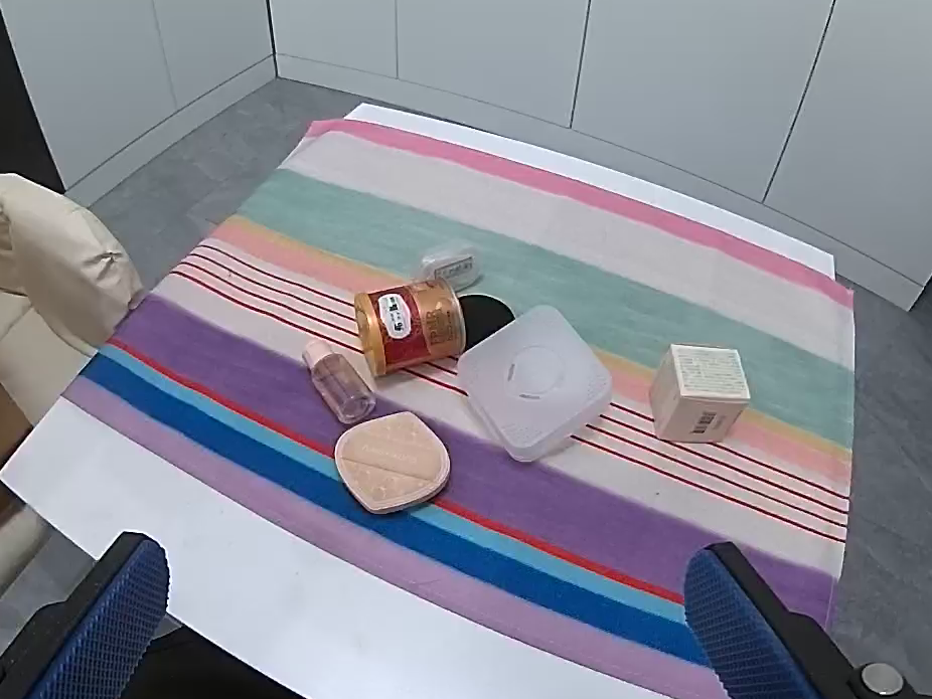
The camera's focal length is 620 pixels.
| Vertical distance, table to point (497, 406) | 2.6 cm |
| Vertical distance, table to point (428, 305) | 4.9 cm |
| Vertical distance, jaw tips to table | 22.0 cm |
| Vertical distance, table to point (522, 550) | 0.0 cm |
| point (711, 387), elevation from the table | 4.8 cm |
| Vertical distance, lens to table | 34.5 cm |
